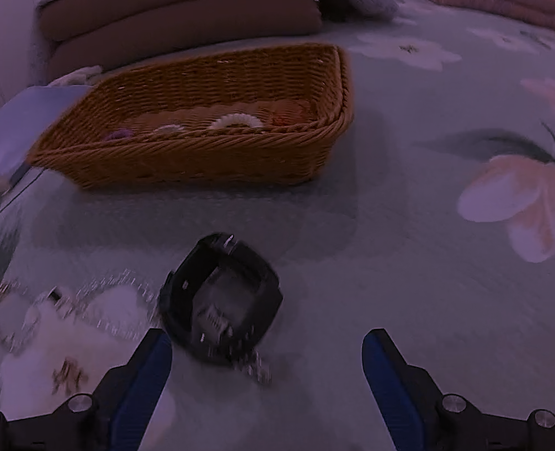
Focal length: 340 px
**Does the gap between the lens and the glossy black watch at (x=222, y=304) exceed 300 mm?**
nope

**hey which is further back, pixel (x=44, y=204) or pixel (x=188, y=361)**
pixel (x=44, y=204)

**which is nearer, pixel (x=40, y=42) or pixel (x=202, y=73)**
pixel (x=202, y=73)

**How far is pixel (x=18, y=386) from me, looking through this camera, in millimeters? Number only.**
158

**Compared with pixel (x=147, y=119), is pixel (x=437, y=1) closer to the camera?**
nope

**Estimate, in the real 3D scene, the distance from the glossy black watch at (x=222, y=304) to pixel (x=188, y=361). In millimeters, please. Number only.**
39

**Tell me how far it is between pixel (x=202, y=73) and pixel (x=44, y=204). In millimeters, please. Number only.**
223

